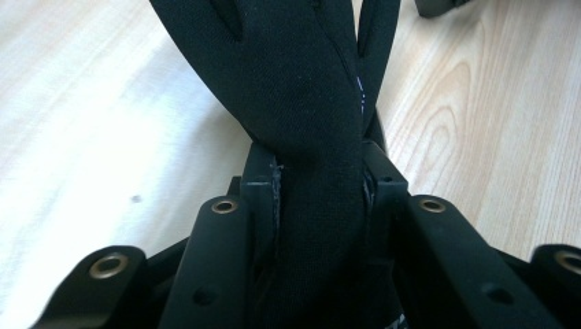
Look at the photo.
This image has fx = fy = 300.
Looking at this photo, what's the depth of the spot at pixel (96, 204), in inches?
5 inches
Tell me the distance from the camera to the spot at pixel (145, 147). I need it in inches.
6 inches
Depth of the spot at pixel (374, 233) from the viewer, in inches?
3 inches
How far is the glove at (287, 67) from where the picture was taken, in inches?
3 inches
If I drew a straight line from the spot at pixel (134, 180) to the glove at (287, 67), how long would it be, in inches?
4 inches
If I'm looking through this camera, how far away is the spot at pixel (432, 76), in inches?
7 inches
